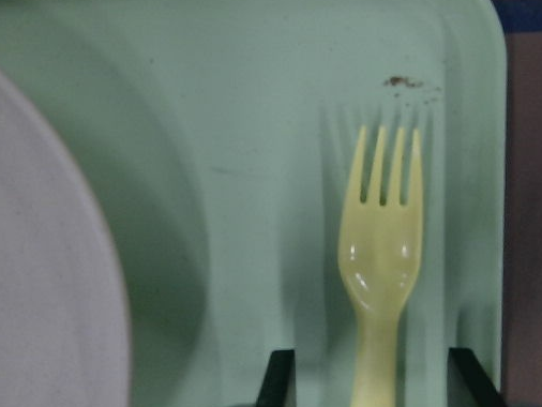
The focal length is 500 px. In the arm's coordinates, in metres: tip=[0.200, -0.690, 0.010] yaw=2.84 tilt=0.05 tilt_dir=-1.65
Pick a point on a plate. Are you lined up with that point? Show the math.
Plate: pixel (59, 375)
Going straight down, the gripper lands at: (372, 380)
Offset right in the picture ~ -0.101 m
Offset up in the picture ~ 0.003 m
Picture right, in the arm's axes = (cos(yaw), sin(yaw)) = (cos(2.84), sin(2.84)) = (-0.955, 0.297)
Picture up, in the arm's axes = (-sin(yaw), cos(yaw)) = (-0.297, -0.955)
Move = offset right * picture right + offset up * picture up = -0.101 * (-0.955, 0.297) + 0.003 * (-0.297, -0.955) = (0.096, -0.033) m
Goal = tip + move = (0.200, -0.690) + (0.096, -0.033) = (0.296, -0.723) m
Distance to move = sqrt(0.096**2 + (-0.033)**2) = 0.102 m
Lined up (within 0.02 m)? 0.102 >= 0.02, so no
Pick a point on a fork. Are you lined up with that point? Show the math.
Fork: pixel (380, 230)
Going straight down, the gripper lands at: (372, 380)
Offset right in the picture ~ 0.004 m
Offset up in the picture ~ 0.049 m
Picture right, in the arm's axes = (cos(yaw), sin(yaw)) = (cos(2.84), sin(2.84)) = (-0.955, 0.297)
Picture up, in the arm's axes = (-sin(yaw), cos(yaw)) = (-0.297, -0.955)
Move = offset right * picture right + offset up * picture up = 0.004 * (-0.955, 0.297) + 0.049 * (-0.297, -0.955) = (-0.018, -0.046) m
Goal = tip + move = (0.200, -0.690) + (-0.018, -0.046) = (0.182, -0.736) m
Distance to move = sqrt((-0.018)**2 + (-0.046)**2) = 0.049 m
Lined up (within 0.02 m)? 0.049 >= 0.02, so no
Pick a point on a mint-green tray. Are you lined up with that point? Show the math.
Mint-green tray: pixel (207, 77)
Going straight down, the gripper lands at: (372, 380)
Offset right in the picture ~ -0.049 m
Offset up in the picture ~ 0.098 m
Picture right, in the arm's axes = (cos(yaw), sin(yaw)) = (cos(2.84), sin(2.84)) = (-0.955, 0.297)
Picture up, in the arm's axes = (-sin(yaw), cos(yaw)) = (-0.297, -0.955)
Move = offset right * picture right + offset up * picture up = -0.049 * (-0.955, 0.297) + 0.098 * (-0.297, -0.955) = (0.018, -0.108) m
Goal = tip + move = (0.200, -0.690) + (0.018, -0.108) = (0.218, -0.798) m
Distance to move = sqrt(0.018**2 + (-0.108)**2) = 0.109 m
Lined up (within 0.02 m)? 0.109 >= 0.02, so no
